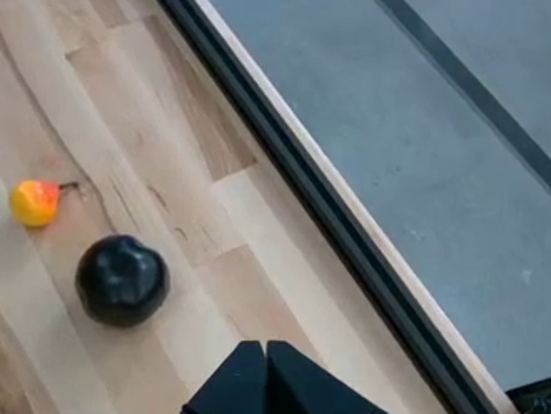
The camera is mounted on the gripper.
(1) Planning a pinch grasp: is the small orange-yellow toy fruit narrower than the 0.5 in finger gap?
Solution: No
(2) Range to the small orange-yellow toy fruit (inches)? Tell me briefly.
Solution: The small orange-yellow toy fruit sits 14.1 in from the camera.
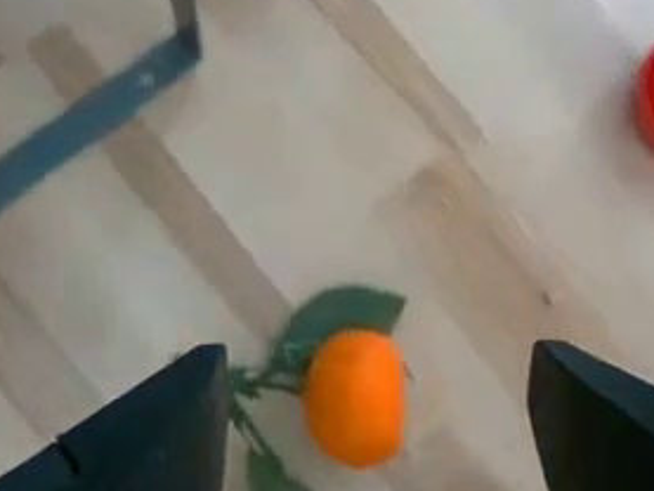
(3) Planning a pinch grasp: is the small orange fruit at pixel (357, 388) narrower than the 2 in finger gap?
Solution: Yes
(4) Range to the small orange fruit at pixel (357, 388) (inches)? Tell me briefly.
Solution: The small orange fruit at pixel (357, 388) sits 9.6 in from the camera.
